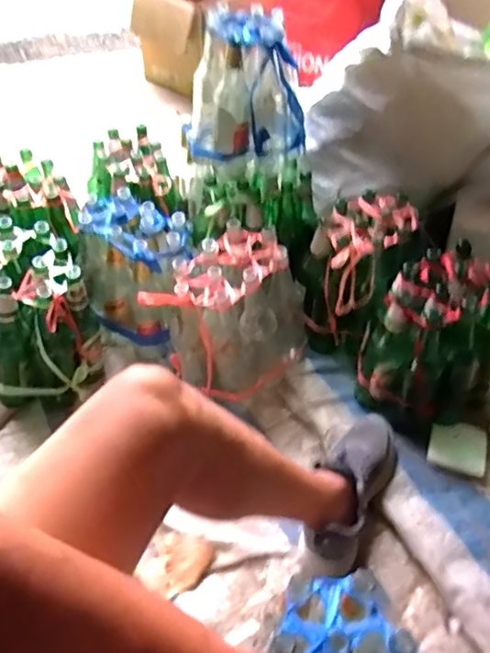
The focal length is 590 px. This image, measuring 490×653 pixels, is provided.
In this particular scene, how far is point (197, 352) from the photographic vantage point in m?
1.01

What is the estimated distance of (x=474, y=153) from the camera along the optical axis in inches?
49.49

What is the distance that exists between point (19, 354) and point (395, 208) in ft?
2.46

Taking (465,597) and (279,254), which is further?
(279,254)

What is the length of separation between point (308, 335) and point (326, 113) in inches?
18.53

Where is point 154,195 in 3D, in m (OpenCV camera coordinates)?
(-0.185, -0.268, 1.203)

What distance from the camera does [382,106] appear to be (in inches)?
46.11

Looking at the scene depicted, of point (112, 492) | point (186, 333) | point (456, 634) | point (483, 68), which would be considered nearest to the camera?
point (112, 492)

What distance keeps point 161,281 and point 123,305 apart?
0.10 meters

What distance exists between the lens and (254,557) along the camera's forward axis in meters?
0.90

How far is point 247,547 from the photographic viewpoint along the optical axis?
904 mm

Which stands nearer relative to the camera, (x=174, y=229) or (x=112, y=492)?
(x=112, y=492)

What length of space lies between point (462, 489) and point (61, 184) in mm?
927

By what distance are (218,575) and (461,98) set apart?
3.252 ft

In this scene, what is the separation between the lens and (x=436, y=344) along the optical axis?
0.93 metres

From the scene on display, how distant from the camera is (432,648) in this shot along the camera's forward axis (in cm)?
83.6

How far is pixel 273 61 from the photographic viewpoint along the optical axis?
42.95 inches

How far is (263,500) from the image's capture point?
2.446 ft

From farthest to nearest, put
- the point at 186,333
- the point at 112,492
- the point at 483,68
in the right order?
the point at 483,68
the point at 186,333
the point at 112,492

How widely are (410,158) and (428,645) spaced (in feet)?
3.01

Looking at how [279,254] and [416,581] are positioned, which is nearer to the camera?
[416,581]

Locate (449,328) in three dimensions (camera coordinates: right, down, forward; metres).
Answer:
(0.336, 0.003, 0.957)

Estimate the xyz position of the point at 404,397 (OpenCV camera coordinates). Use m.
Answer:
(0.289, 0.128, 1.055)
